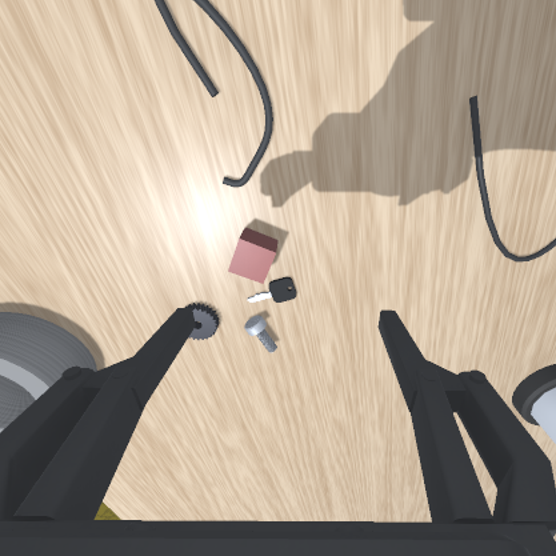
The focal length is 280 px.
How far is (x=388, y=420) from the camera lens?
32.9 cm

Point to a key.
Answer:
(278, 291)

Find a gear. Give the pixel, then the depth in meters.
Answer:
(207, 320), 0.259 meters

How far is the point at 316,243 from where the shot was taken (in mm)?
229

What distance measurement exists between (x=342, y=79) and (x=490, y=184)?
13.6 cm

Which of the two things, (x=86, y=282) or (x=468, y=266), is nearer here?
(x=468, y=266)

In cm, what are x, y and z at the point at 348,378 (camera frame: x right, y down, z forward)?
(8.1, 11.3, 29.8)

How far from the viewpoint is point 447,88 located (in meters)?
0.176

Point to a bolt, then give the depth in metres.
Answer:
(256, 327), 0.249 metres

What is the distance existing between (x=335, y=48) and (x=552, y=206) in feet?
0.679

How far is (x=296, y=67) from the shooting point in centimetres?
17.9

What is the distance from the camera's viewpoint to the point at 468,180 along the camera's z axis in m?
0.199

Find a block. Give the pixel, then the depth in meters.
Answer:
(254, 255), 0.207 meters

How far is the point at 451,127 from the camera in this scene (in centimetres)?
18.5

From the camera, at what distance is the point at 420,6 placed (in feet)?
0.524

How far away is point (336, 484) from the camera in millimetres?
399

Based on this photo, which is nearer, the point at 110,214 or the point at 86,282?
the point at 110,214

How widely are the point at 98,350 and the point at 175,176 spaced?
0.194m

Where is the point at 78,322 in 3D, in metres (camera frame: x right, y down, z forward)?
(-0.181, 0.042, 0.279)

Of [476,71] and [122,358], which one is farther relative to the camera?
[122,358]

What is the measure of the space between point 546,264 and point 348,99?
227 millimetres
